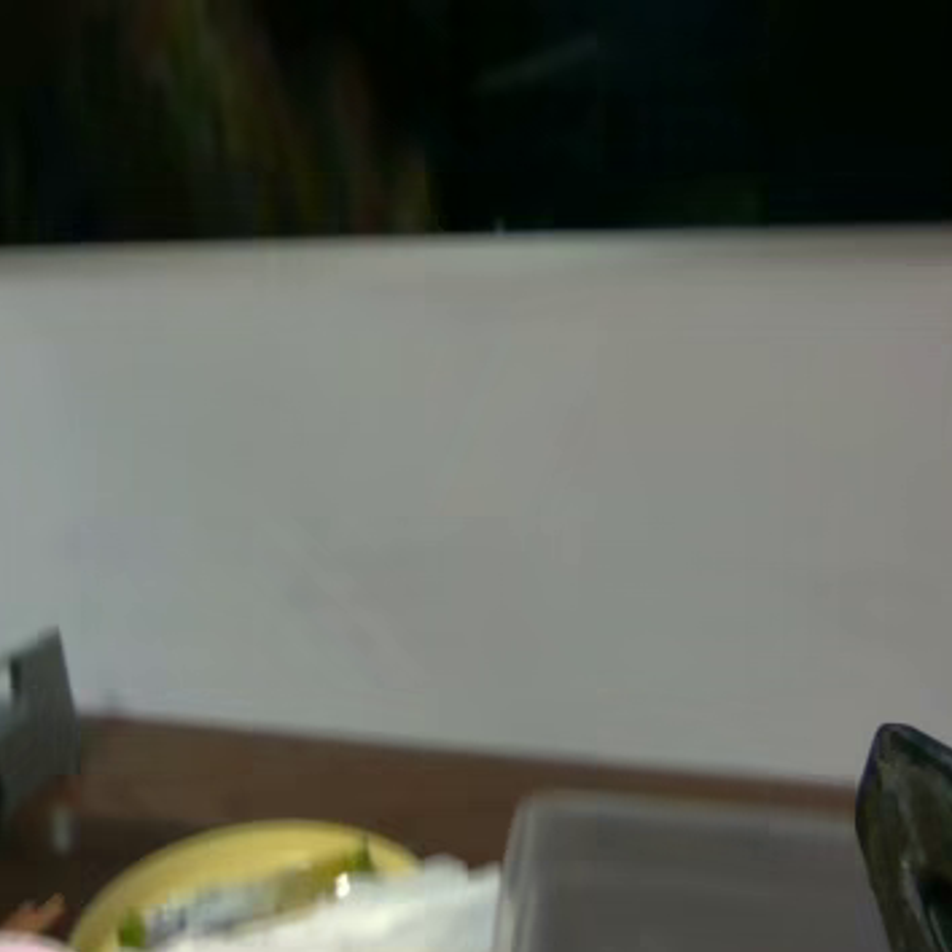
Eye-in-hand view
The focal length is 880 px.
Tell me how far the end effector's fingertips are from the plate at [213, 875].
A: 68.2 centimetres
B: 44.3 centimetres
Answer: B: 44.3 centimetres
